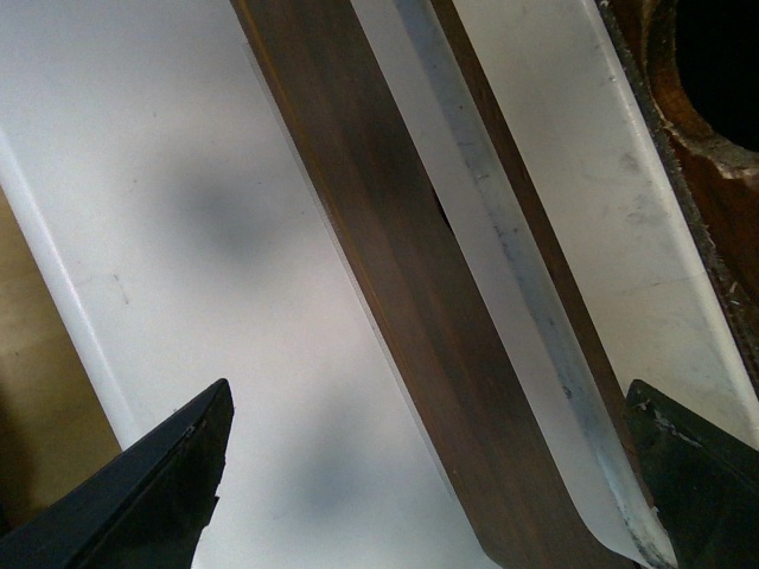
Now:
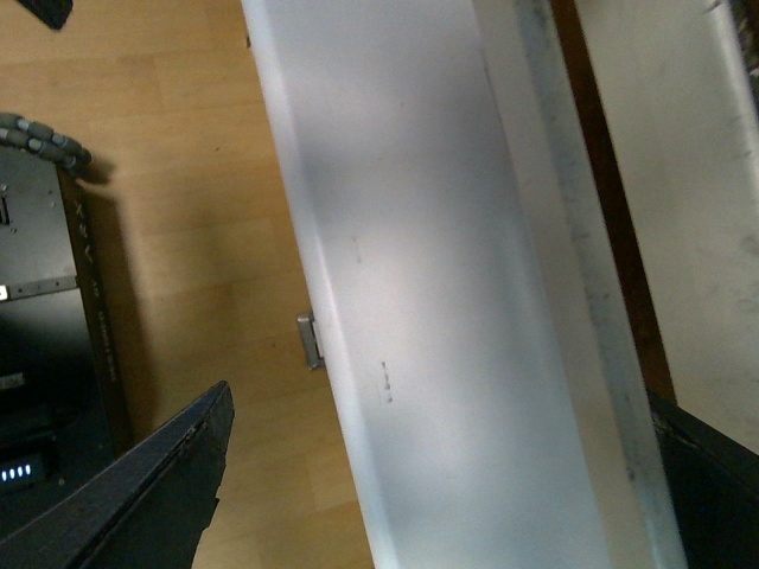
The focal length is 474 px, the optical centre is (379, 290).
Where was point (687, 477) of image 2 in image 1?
on the gripper
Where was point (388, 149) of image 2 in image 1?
[142, 167]
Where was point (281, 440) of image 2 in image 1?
hidden
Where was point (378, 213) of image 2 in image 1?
[142, 241]
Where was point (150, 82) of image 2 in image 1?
out of view
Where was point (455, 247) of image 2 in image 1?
[243, 262]
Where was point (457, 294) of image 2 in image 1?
[254, 313]
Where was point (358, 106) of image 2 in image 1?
[95, 121]
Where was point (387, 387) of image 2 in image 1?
hidden
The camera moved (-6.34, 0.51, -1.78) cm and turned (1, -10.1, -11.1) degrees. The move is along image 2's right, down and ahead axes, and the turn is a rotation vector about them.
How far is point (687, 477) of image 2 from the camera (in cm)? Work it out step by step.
In image 1: it moves with the camera, so can't triangulate
Depth by eye ~ 7.8 cm
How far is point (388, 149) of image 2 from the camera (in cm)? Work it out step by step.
In image 1: (142, 167)
Lens distortion: small
With the camera's turn undone = (142, 167) rotated by (-1, 10.1, 11.1) degrees = (264, 151)
Disparity in x = 264 - 388 = -124 px
Pixels from centre = 264 - 379 = -115 px
Depth = (focal length * move right - pixels from centre * move ahead) / disparity = (474 * (-6.34) - (-115) * (-1.78)) / (-124) = (-3005.16 - 204.7) / (-124) = -3209.86 / (-124) = 25.9 cm
